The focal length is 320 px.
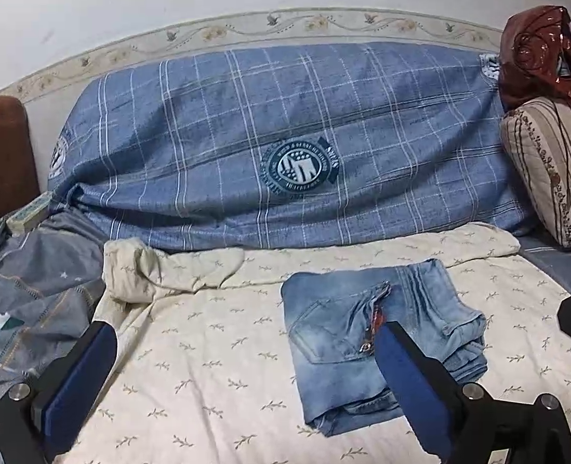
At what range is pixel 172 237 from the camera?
605mm

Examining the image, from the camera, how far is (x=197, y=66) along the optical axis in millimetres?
619

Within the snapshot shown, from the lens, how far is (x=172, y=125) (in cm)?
60.9

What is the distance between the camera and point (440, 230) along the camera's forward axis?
613 mm

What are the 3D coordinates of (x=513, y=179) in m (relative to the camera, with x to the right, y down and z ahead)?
(0.564, -0.126, 0.628)

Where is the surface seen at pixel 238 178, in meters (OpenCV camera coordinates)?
(-0.091, -0.104, 0.610)

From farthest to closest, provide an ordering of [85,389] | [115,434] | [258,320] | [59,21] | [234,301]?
[59,21], [234,301], [258,320], [115,434], [85,389]

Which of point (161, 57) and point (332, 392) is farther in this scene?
point (161, 57)

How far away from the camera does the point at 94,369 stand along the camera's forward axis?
8.3cm

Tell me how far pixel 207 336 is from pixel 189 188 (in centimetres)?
29.9

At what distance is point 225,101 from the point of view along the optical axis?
2.008ft

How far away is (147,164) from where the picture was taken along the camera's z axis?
0.620 meters

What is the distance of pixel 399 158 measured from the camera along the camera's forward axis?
61.7 cm

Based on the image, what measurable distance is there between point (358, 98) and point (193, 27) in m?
0.538

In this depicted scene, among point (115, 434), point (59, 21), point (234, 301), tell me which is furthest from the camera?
point (59, 21)

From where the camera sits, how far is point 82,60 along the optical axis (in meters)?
0.750

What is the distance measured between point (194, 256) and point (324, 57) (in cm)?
51.4

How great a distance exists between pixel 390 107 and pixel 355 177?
0.184m

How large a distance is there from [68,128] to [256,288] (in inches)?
23.34

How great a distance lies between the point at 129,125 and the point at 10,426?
2.154ft

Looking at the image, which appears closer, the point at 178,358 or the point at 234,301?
the point at 178,358

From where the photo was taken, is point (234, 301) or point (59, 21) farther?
point (59, 21)

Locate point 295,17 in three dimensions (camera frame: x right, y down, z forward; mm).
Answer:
(49, -623, 781)
